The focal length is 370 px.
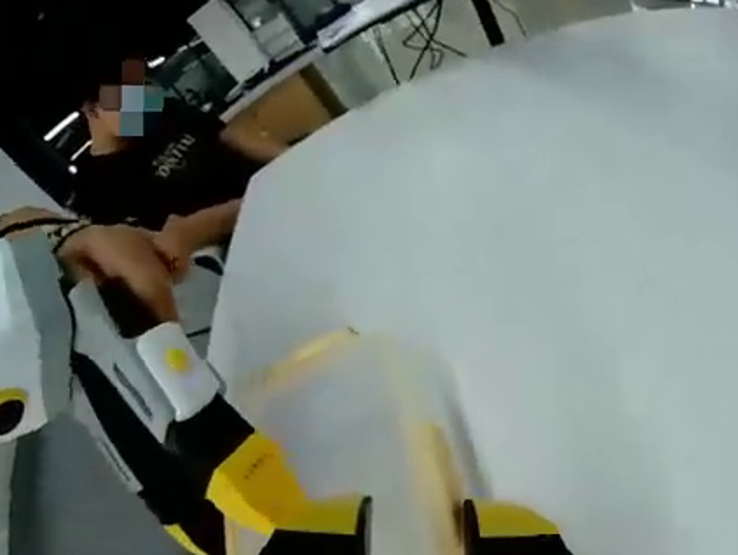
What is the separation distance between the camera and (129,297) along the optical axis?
12.5 centimetres

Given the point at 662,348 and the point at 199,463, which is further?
the point at 662,348

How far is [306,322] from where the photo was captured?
0.312m

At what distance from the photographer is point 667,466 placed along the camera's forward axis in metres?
0.115

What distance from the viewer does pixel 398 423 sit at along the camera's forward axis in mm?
209

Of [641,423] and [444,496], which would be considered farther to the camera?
[444,496]

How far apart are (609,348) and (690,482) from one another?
88mm

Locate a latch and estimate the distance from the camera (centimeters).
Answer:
[306,353], 28.6 centimeters

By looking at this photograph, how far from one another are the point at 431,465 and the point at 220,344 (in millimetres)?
274

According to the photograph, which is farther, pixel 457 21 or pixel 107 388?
pixel 457 21

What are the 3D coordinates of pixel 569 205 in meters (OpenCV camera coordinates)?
(0.145, -0.059, 0.242)

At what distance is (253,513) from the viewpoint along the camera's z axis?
0.094 m

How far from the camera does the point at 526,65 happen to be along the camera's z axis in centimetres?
42.7

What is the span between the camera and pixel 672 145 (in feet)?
0.733

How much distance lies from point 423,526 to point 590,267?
0.185 metres

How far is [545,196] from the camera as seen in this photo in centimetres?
26.0

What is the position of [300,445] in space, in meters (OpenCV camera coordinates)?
(-0.050, 0.115, 0.236)

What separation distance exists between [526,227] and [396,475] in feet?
0.625
